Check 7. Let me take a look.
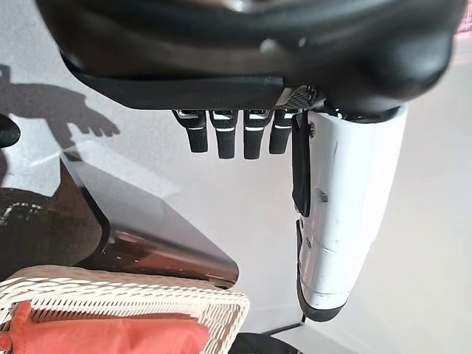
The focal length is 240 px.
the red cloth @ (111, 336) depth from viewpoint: 10.4 in.
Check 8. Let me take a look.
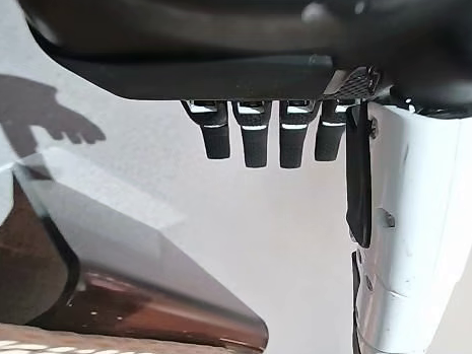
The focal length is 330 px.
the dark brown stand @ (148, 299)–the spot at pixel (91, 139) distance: 14.8 in.
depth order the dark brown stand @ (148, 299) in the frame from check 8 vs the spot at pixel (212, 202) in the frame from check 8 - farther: The spot at pixel (212, 202) in the frame from check 8.
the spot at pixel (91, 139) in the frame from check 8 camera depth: 23.8 in.
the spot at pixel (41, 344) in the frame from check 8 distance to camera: 8.2 in.
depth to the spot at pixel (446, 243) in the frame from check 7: 46.7 in.
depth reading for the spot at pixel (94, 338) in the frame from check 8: 10.6 in.
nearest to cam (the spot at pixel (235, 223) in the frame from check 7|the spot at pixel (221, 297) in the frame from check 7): The spot at pixel (221, 297) in the frame from check 7.
